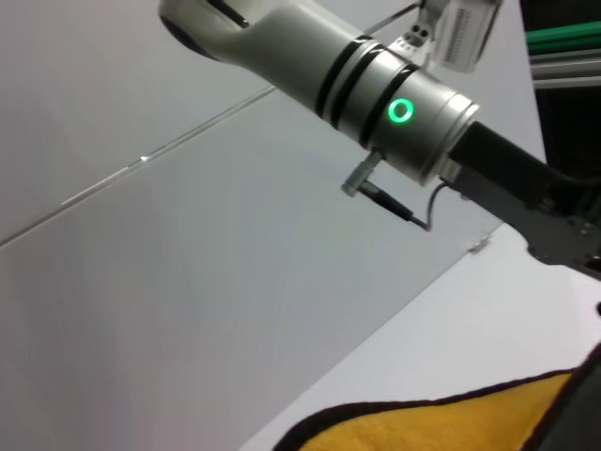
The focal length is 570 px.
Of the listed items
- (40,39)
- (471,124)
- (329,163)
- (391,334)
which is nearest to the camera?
(471,124)

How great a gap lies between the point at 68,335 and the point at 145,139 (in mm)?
198

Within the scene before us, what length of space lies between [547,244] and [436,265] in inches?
21.25

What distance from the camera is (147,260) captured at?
0.563m

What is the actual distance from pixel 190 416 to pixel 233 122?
1.099 feet

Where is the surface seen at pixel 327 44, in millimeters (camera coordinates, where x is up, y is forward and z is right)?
(100, 312, 11)

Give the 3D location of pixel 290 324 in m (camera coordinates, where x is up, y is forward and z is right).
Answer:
(-0.120, 0.700, -0.020)

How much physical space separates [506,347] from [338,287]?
0.221m

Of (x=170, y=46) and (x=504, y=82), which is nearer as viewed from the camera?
(x=170, y=46)

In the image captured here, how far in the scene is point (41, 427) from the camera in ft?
1.799

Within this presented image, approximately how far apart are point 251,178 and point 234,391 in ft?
0.849

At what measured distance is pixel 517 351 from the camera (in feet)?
2.310

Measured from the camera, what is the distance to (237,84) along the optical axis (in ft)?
1.854

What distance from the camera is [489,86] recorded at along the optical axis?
805 millimetres

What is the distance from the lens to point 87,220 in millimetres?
516

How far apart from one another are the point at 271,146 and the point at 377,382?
338mm

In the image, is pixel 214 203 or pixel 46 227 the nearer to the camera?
pixel 46 227

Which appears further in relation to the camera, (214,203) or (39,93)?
(214,203)

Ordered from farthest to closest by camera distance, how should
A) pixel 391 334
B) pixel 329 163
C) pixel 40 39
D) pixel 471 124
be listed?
pixel 391 334, pixel 329 163, pixel 40 39, pixel 471 124

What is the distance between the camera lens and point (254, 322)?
666 millimetres

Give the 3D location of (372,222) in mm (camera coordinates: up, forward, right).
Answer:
(6, 733, 85)

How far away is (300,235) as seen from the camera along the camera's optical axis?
668 mm

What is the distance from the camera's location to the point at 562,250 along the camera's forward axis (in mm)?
299
